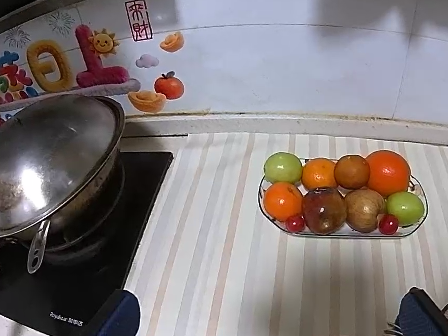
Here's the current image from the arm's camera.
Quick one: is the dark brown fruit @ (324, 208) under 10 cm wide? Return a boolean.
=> True
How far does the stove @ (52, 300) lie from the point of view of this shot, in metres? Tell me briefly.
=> The stove @ (52, 300) lies at roughly 0.408 m from the camera.
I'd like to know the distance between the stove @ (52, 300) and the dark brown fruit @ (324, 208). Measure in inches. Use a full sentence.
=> The straight-line distance between the stove @ (52, 300) and the dark brown fruit @ (324, 208) is 17.6 in.
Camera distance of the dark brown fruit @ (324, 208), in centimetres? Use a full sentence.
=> Seen from the camera, the dark brown fruit @ (324, 208) lies at a depth of 42.2 cm.
